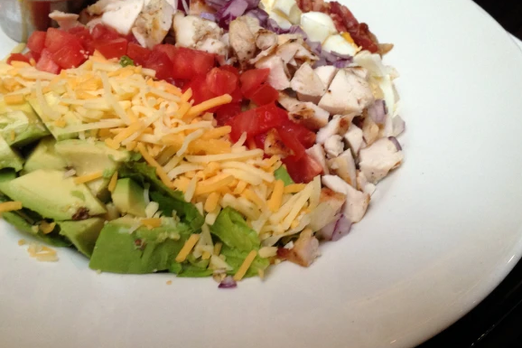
Operator: Find the real distance, not the image one, between the chicken pile at 294,74 and the tomato dice pile at 186,79.
Robot: 53 mm or so.
Operator: Depth of the chicken pile at 294,74 from the viewer?
Robot: Close to 404 mm.
Operator: How far is the spot at 311,152 from me, looking through this camera?
Robot: Maybe 380 mm.
Operator: In the actual world, the shredded cheese pile at 163,142 is how far from the metal ramekin at 23,5?
Robot: Roughly 126 mm.
